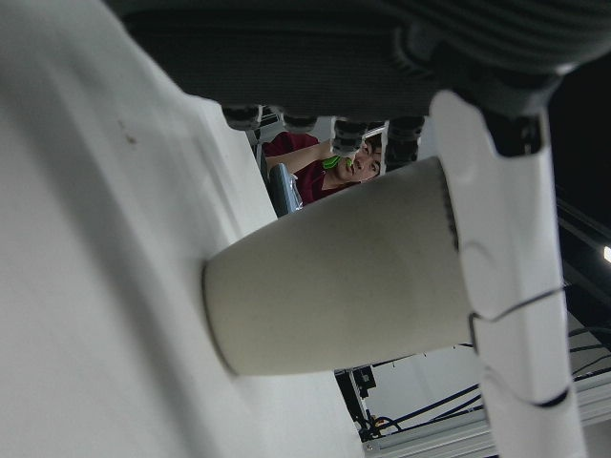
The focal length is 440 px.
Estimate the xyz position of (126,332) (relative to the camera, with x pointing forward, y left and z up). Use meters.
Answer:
(0.112, 0.046, -0.027)

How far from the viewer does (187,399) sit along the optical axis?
5.30 inches

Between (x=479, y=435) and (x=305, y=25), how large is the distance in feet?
2.34

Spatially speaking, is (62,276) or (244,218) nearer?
(62,276)

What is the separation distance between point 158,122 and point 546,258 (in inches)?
6.36

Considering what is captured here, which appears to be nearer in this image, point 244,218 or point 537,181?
point 537,181

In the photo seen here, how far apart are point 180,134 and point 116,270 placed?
0.384 feet

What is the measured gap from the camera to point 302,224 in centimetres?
16.5

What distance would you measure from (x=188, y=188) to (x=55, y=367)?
0.13m

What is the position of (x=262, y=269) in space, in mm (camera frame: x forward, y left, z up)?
(164, 17, -16)

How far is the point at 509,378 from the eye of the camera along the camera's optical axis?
91mm

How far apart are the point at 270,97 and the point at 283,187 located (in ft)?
2.01

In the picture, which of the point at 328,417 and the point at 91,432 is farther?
the point at 328,417

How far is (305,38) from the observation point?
0.07m

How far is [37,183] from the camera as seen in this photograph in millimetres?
95

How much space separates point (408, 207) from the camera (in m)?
0.15

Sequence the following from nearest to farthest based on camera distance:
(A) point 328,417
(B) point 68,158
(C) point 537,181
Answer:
1. (C) point 537,181
2. (B) point 68,158
3. (A) point 328,417

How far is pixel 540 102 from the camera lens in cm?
6.9

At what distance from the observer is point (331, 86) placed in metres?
0.09

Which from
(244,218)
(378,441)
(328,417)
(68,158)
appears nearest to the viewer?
(68,158)

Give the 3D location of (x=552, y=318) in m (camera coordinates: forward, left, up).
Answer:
(0.083, -0.046, -0.017)

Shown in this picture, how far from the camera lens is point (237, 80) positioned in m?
0.09

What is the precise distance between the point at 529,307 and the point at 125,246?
10.3 centimetres
